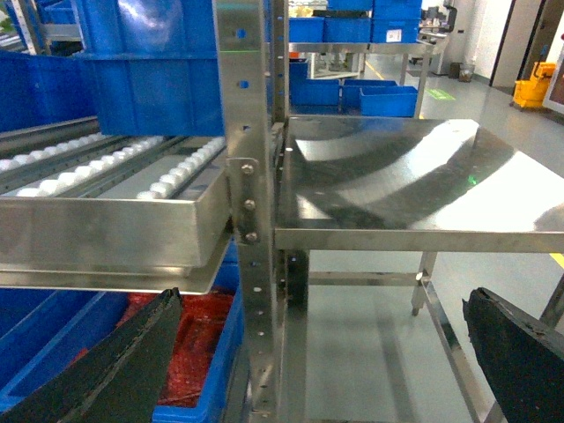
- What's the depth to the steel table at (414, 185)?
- approx. 25.9 inches
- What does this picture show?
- An industrial workspace with a bare metal table, a metal frame with rows of white rollers, and several blue plastic bins, seen between two dark gripper fingers.
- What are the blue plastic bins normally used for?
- Storing and carrying items
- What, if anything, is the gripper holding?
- The gripper isn't holding anything.
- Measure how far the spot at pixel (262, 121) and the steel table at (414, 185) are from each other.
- approx. 14.7 inches
